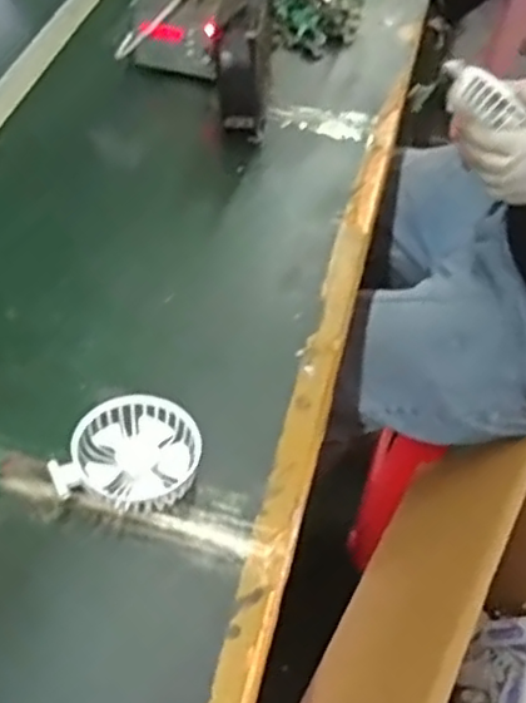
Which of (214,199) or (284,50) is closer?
(214,199)

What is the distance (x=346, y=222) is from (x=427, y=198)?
0.260 meters

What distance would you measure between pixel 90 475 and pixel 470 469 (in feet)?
1.724

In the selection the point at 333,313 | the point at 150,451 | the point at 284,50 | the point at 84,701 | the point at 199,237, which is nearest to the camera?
the point at 84,701

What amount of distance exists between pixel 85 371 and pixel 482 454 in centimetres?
50.0

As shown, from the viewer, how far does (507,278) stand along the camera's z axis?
2.765ft

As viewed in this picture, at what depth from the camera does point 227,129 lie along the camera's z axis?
835 millimetres

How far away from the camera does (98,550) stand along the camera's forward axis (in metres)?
0.533

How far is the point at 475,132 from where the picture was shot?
0.734 m

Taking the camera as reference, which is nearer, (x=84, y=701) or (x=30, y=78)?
(x=84, y=701)

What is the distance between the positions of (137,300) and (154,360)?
0.225 feet

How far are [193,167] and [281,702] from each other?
787 mm

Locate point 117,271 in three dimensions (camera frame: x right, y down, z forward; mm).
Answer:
(-132, -71, 712)

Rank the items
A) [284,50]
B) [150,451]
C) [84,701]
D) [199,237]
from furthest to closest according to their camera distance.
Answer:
[284,50]
[199,237]
[150,451]
[84,701]

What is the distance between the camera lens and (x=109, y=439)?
0.562 metres

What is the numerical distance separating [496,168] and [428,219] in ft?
0.801

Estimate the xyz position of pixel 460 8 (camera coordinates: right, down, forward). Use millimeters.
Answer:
(471, -816, 1972)

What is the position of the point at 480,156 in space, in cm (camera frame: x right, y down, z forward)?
(20.0, -17.8, 74.6)

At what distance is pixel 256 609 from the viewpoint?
0.508m

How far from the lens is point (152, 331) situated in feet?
2.212

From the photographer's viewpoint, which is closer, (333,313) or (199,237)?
(333,313)

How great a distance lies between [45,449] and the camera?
57.6cm

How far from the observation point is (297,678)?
1146 millimetres
